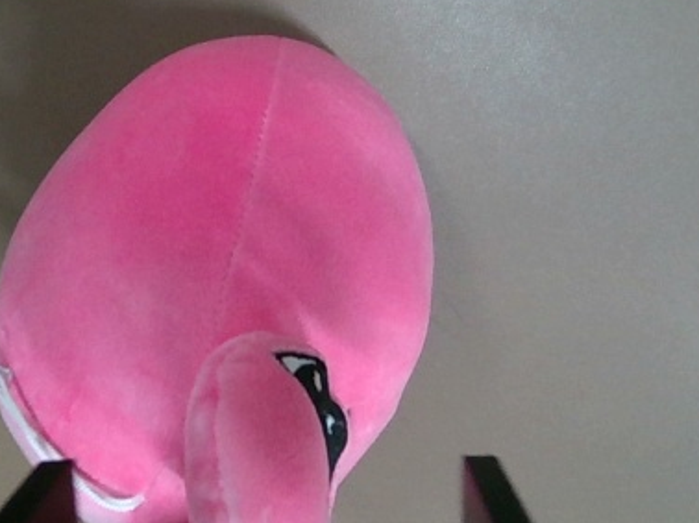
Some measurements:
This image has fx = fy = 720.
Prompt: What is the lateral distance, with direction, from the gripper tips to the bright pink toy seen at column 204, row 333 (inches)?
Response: left 0.7in

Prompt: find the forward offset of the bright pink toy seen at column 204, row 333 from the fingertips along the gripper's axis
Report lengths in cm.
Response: 1.6cm

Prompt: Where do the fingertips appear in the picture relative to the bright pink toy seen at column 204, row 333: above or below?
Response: below

